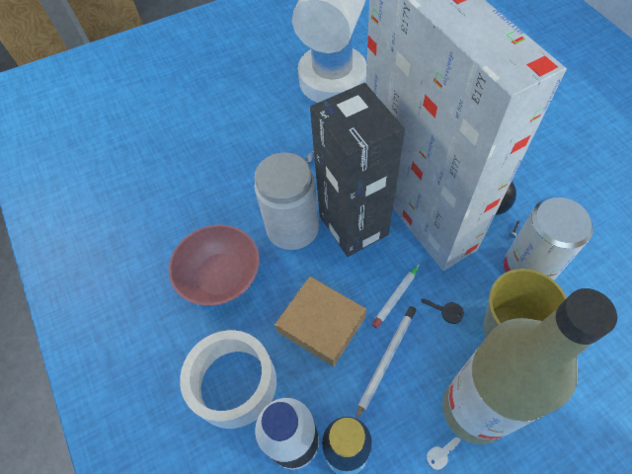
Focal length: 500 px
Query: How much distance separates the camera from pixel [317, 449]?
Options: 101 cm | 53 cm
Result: 53 cm
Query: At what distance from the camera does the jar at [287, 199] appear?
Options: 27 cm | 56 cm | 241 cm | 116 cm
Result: 56 cm
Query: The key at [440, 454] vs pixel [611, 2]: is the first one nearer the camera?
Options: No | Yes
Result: Yes
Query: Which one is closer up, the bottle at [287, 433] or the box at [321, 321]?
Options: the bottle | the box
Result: the bottle
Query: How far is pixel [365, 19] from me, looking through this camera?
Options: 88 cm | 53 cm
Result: 88 cm
